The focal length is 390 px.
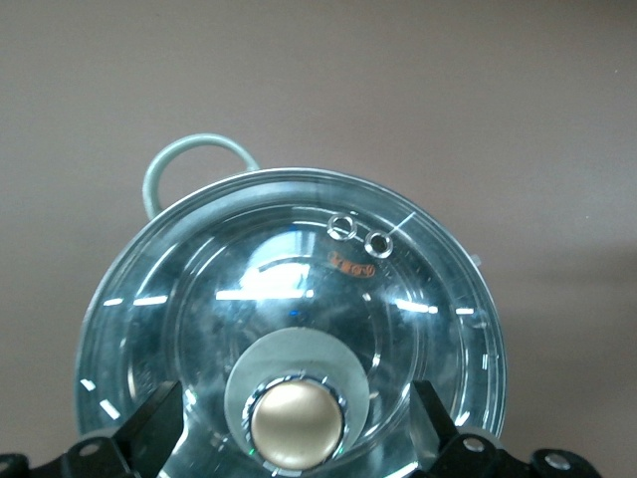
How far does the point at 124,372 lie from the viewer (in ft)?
0.745

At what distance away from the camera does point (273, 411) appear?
160 millimetres

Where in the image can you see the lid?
(298, 279)

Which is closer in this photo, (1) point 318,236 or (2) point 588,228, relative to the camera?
(1) point 318,236

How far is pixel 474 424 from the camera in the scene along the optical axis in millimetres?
225

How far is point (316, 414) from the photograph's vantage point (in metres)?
0.162

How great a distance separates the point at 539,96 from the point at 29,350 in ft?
1.715

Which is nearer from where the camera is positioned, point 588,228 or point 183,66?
point 183,66

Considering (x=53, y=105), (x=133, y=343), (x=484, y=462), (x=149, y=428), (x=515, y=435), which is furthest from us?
(x=515, y=435)

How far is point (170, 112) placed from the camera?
34.4 centimetres

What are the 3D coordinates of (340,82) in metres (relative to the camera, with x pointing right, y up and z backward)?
(0.018, 0.149, -0.355)

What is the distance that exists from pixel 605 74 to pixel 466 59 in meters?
0.140

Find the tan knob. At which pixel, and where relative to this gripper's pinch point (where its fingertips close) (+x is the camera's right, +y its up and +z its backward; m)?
(296, 426), offset (0.000, -0.014, 0.004)

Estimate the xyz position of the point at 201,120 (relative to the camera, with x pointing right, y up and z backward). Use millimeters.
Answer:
(-108, 110, -346)

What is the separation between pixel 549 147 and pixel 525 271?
12.1cm

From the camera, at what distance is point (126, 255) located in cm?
20.8

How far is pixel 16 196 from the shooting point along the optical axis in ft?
1.099

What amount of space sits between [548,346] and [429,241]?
23.0 cm

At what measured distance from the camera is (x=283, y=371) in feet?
0.565
